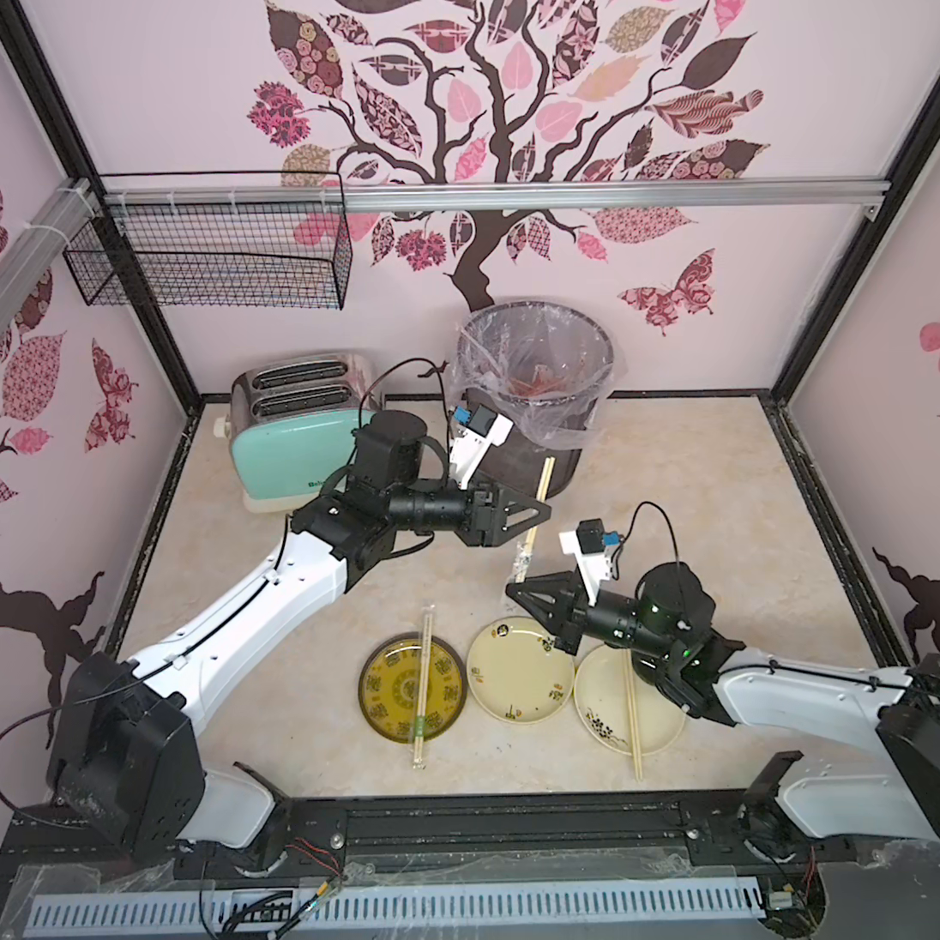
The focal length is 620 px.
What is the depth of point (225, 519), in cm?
105.6
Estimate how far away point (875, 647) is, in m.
0.936
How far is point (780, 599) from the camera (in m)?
0.964
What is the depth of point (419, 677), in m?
0.863
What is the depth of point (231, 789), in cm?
57.0
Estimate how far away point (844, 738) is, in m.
0.525
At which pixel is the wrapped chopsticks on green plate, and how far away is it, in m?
(426, 649), 0.883 m
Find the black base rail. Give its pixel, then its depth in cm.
(489, 830), 76.6 cm
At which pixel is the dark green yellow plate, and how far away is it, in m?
(390, 675), 0.883 m
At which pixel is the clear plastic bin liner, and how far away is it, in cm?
(548, 365), 107.0 cm
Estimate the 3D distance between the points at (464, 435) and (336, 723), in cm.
46.1
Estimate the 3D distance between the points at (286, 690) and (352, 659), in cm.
9.8
